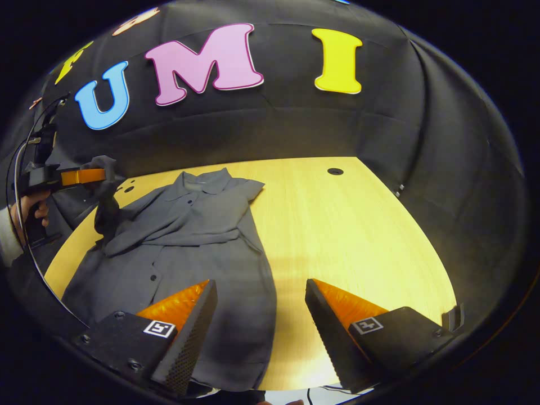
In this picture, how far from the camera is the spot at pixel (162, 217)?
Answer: Roughly 41.1 centimeters.
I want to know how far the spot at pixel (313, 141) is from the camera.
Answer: The camera is 60.8 centimeters from the spot at pixel (313, 141).
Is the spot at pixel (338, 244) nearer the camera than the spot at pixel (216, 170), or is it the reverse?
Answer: Pretty sure it's the spot at pixel (338, 244).
